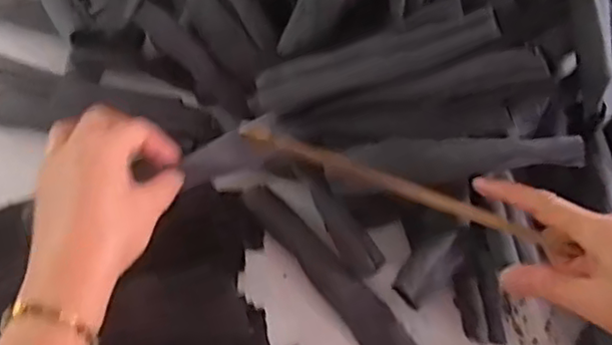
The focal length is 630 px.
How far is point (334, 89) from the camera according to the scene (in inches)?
19.56

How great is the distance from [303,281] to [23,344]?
9.73 inches

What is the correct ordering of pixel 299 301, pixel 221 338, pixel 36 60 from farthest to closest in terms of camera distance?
pixel 36 60, pixel 299 301, pixel 221 338

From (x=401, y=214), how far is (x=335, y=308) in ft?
0.311

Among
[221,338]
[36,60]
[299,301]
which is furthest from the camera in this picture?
[36,60]

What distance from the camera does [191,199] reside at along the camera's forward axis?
19.59 inches

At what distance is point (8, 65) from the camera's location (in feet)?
1.880

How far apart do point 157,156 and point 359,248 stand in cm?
17.9

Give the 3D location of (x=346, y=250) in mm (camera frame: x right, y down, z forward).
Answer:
(30, 60, 515)

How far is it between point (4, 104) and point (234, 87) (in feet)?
0.703

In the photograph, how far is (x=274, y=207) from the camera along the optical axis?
0.532 metres

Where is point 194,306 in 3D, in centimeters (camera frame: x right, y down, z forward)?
(-8.4, 9.7, 47.4)

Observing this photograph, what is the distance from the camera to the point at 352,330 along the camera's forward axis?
0.510 meters

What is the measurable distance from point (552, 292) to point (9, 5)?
0.542 metres

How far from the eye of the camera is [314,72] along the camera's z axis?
495 mm

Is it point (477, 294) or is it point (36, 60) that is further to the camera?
point (36, 60)

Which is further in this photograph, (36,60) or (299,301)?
(36,60)

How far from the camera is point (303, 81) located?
49.8 cm

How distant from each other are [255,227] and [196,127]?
0.330ft

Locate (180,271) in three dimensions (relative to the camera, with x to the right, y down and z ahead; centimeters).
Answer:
(-9.5, 7.2, 47.7)

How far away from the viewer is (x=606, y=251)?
1.343 ft

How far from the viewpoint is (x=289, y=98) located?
50.1cm
